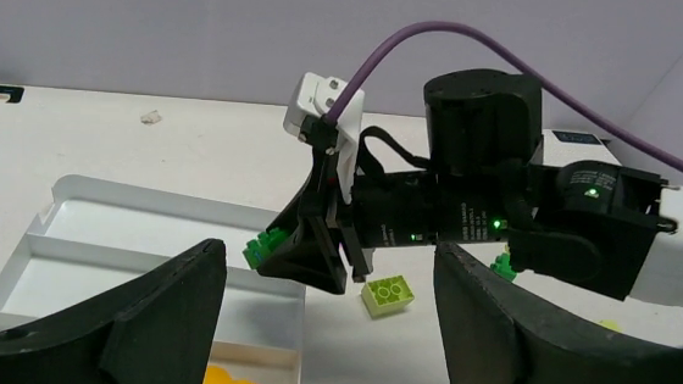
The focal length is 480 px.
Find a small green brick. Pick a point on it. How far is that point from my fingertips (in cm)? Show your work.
Where the fingertips would meet: pixel (327, 251), depth: about 14.9 cm
Small green brick: pixel (384, 296), depth: about 51.9 cm
Forward = object depth - fingertip depth = 51.9 - 14.9 = 37.0 cm
Right of the fingertips: about 4.9 cm
Down from the fingertips: about 9.1 cm
Distance = sqrt(forward^2 + right^2 + down^2) = sqrt(37.0^2 + 4.9^2 + 9.1^2) = 38.4 cm
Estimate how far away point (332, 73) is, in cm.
71.1
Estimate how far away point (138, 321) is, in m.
0.09
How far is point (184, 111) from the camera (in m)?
0.66
